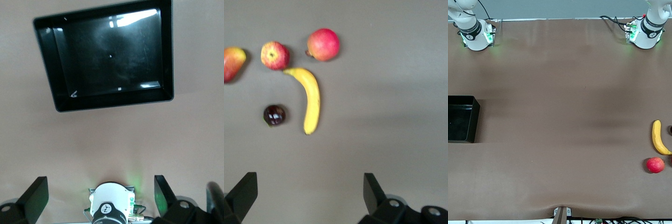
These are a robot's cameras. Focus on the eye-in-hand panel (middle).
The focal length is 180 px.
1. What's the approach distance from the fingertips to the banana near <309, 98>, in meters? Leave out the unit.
0.326
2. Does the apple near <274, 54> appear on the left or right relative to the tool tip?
left
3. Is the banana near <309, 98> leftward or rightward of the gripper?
left
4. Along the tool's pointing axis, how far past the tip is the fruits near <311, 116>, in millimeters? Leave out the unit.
333
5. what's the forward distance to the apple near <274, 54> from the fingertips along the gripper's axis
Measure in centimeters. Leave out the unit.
28.7
